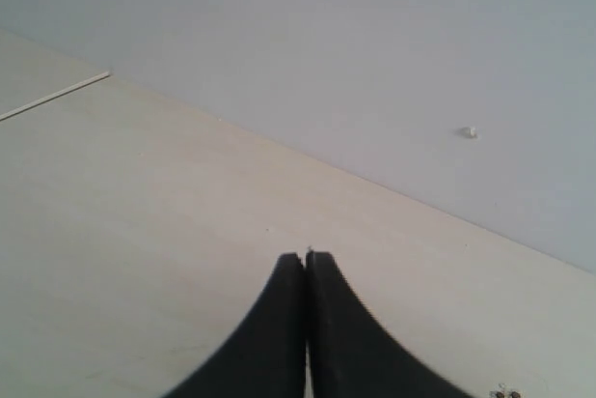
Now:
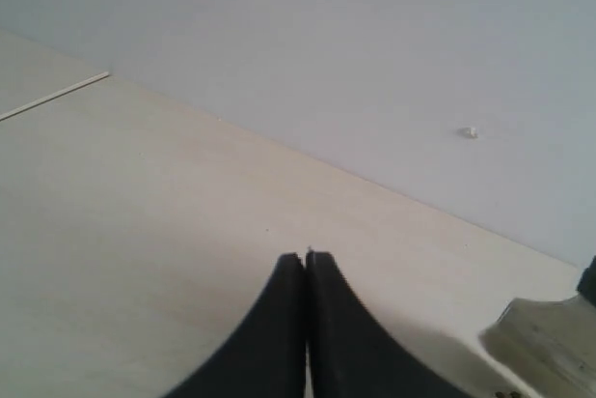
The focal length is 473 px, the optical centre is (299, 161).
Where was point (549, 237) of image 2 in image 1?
[550, 236]
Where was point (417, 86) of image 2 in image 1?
[417, 85]
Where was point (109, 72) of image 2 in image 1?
[108, 73]
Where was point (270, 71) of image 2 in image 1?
[270, 71]
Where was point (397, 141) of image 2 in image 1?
[397, 141]
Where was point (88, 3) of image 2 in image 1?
[87, 3]
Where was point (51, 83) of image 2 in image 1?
[50, 84]
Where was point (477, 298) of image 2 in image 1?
[478, 298]
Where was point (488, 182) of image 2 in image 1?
[489, 181]
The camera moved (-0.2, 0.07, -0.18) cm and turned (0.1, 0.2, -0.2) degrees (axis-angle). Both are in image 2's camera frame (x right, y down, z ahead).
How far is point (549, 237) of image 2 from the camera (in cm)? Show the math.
Same point in image 1: (550, 236)
Lens distortion: small
Without the rotation = (550, 236) rotated by (-0.1, -0.2, 0.2) degrees = (548, 238)
Parallax in x = 548 - 549 = -1 px, too small to triangulate
Depth by eye ≈ 68.0 cm
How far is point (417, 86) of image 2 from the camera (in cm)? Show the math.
Same point in image 1: (417, 85)
Lens distortion: small
Without the rotation = (417, 85) rotated by (-0.1, -0.2, 0.2) degrees = (415, 86)
Parallax in x = 415 - 417 = -2 px, too small to triangulate
Depth by eye ≈ 61.7 cm
